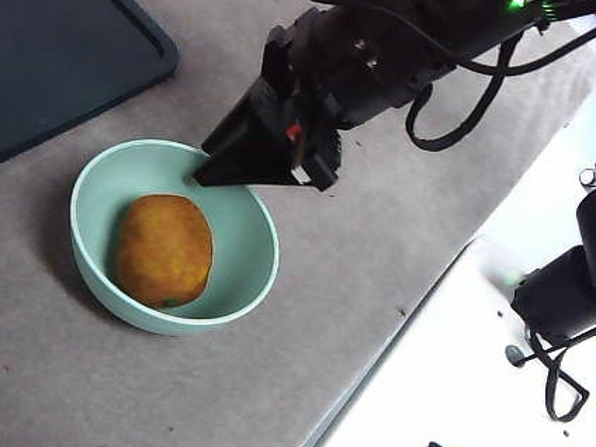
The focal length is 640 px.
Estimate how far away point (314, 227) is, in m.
0.481
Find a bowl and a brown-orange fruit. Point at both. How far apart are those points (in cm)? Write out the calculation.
Bowl: pixel (134, 169), depth: about 37.9 cm
Brown-orange fruit: pixel (165, 253), depth: about 35.5 cm
Gap across the image: about 5.7 cm
Depth gap = 37.9 - 35.5 = 2.4 cm
Straight-line distance = sqrt(gap across the image^2 + depth gap^2) = sqrt(5.7^2 + 2.4^2) = 6.2 cm
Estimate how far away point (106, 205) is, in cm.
37.7
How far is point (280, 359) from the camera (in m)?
0.414
